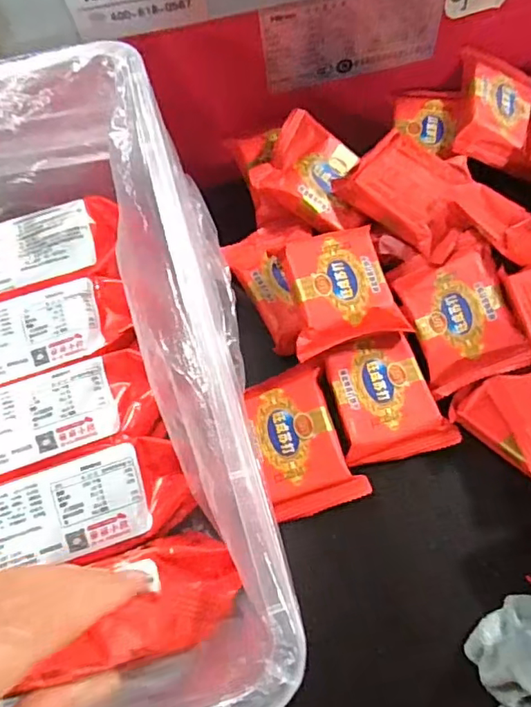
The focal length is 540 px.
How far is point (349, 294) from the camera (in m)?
0.327
